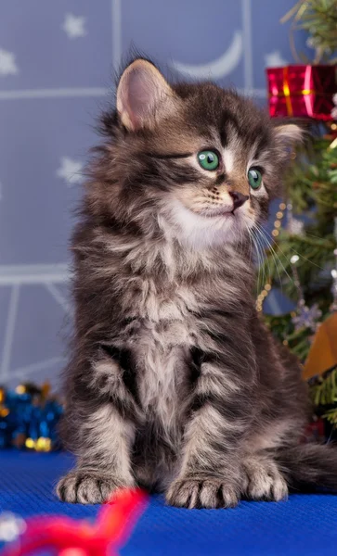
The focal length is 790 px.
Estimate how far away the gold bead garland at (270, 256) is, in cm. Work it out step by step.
Edges: (282, 201), (260, 312)
Real span: about 38.6 cm
Apparent span = sqrt((282 - 260)^2 + (312 - 201)^2) = 113 px
Distance from the camera = focal length * real span / apparent span = 790 * 38.6 / 113 = 269.9 cm
